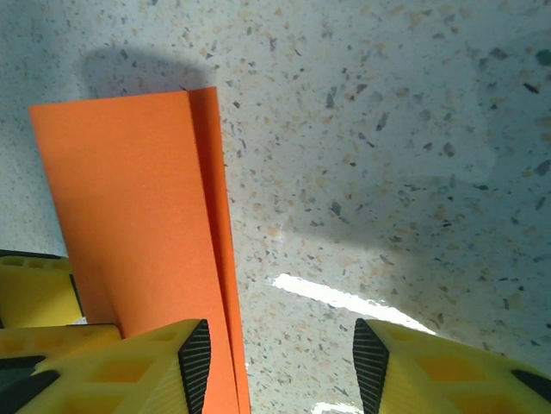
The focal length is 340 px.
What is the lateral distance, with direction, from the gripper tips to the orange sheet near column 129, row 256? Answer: 6.6cm to the left
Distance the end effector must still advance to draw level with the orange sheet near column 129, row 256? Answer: 5.4cm
